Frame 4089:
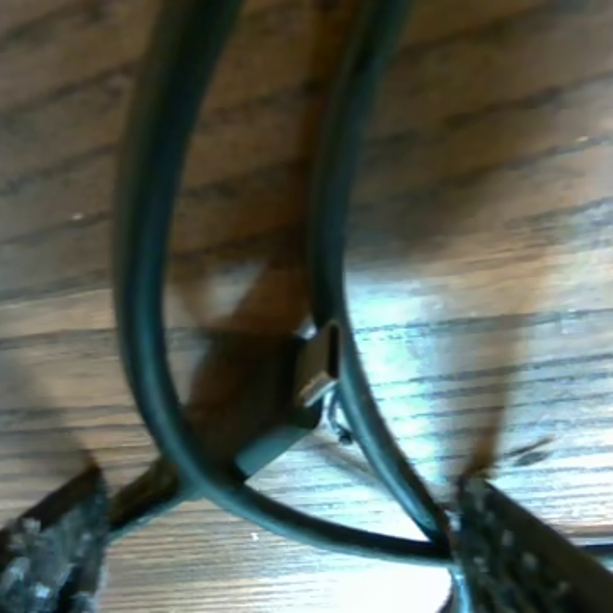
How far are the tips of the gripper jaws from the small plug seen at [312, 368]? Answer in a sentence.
The straight-line distance between the gripper tips and the small plug seen at [312, 368] is 3.6 centimetres.
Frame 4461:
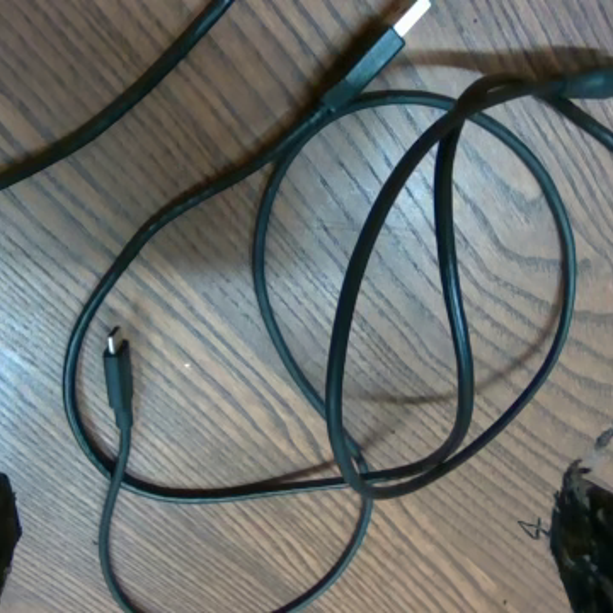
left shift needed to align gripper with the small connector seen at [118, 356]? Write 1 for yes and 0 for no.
1
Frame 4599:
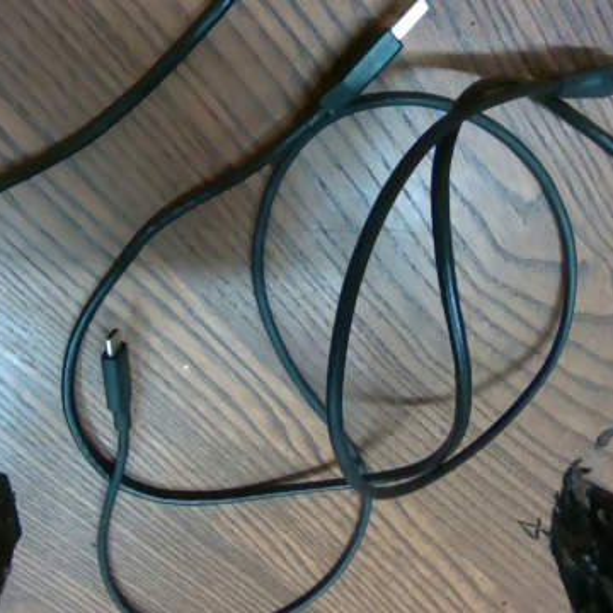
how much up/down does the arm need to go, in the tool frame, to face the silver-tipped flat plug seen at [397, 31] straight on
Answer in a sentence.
Seen from the wrist camera, the silver-tipped flat plug seen at [397, 31] sits off the gripper axis vertically, at 7.4 centimetres up.
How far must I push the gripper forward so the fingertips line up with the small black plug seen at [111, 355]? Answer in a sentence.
The small black plug seen at [111, 355] lies ahead of the gripper tips, along the gripper axis, by 10.2 centimetres.
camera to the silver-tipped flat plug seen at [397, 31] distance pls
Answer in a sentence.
The camera sees the silver-tipped flat plug seen at [397, 31] at a depth of 15.9 centimetres.
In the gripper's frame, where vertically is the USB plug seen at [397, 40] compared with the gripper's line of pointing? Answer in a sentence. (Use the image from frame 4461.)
In the eye-in-hand camera, the up/down gap between the gripper's aim and the USB plug seen at [397, 40] is 7.2 centimetres up.
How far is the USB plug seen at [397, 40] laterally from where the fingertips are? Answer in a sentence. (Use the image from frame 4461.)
Centering the tool tip on the USB plug seen at [397, 40] calls for a sideways translation of 3.2 centimetres right.
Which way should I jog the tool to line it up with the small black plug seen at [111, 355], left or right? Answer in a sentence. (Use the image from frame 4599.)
With respect to the fingers, the small black plug seen at [111, 355] is located on the left.
